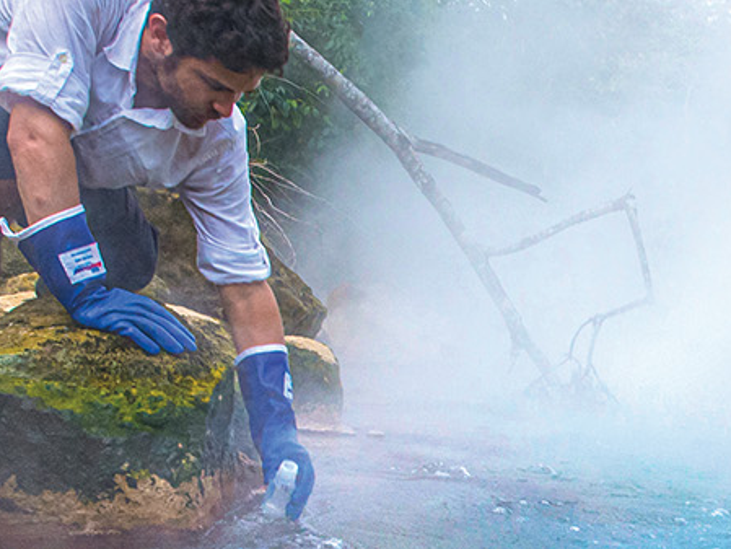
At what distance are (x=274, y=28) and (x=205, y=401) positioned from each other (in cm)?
88

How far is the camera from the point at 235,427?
3294 mm

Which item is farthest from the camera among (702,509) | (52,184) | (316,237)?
(316,237)

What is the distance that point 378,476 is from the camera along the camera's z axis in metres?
3.62

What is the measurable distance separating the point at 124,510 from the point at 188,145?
84 centimetres

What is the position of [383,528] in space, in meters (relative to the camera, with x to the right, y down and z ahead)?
(0.06, 0.65, 2.85)

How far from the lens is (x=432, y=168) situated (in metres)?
12.6

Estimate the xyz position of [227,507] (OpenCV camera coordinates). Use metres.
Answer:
(-0.33, 0.59, 2.93)

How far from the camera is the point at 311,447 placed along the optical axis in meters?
4.07

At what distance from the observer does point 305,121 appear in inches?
372

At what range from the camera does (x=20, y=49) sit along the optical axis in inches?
97.4

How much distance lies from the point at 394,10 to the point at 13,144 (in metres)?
7.90

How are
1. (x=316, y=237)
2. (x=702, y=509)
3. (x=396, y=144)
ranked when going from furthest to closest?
(x=316, y=237) > (x=396, y=144) > (x=702, y=509)

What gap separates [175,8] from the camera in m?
2.48

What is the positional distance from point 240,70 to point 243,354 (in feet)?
2.18

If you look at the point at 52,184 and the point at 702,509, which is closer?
the point at 52,184

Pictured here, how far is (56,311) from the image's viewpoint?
2.74 meters

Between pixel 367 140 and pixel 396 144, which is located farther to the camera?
pixel 367 140

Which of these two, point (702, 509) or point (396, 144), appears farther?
point (396, 144)

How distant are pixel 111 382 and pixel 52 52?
71cm

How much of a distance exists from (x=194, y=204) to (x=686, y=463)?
8.94ft

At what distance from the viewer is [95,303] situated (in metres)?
2.59

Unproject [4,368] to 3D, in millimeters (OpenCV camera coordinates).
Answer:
(-728, 200, 2541)
